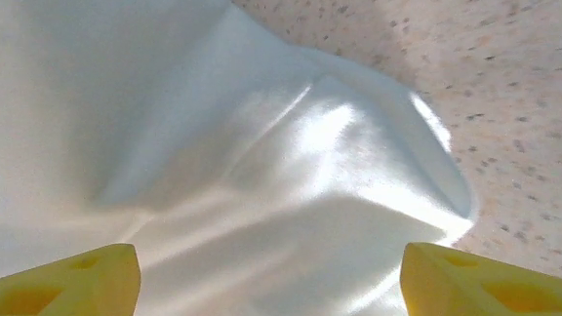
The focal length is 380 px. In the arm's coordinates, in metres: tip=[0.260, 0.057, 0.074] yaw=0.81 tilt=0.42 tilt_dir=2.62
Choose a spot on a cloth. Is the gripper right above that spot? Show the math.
Cloth: at (127, 109)
Going straight down, the gripper lands at: (284, 196)
Offset right in the image ≈ -0.068 m
Offset up in the image ≈ 0.036 m
Image right, in the arm's axes = (cos(yaw), sin(yaw)) = (cos(0.81), sin(0.81)) = (0.689, 0.724)
Image up, in the arm's axes = (-sin(yaw), cos(yaw)) = (-0.724, 0.689)
Move = offset right × image right + offset up × image up = -0.068 × (0.689, 0.724) + 0.036 × (-0.724, 0.689) = (-0.073, -0.024) m
Goal = tip + move = (0.260, 0.057) + (-0.073, -0.024) = (0.187, 0.033) m
Distance to move = √((-0.073)² + (-0.024)²) = 0.077 m
Lined up (within 0.02 m)? 0.077 ≥ 0.02, so no
